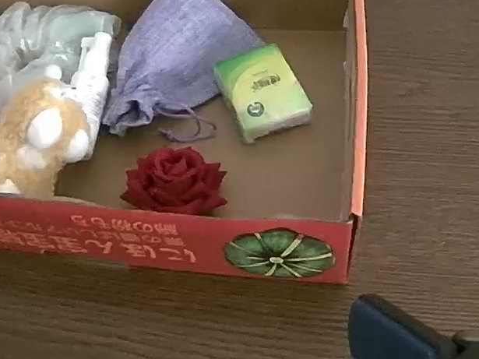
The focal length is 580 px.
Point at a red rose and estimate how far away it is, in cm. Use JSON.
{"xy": [174, 181], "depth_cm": 34.3}
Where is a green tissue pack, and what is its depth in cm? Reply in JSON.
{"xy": [259, 91], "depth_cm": 39.2}
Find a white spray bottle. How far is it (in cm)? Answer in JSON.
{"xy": [92, 75], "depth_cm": 41.1}
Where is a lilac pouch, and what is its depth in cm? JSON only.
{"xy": [170, 51], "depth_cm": 40.8}
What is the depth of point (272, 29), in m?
0.461
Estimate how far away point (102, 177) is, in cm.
40.6
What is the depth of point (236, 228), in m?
0.284
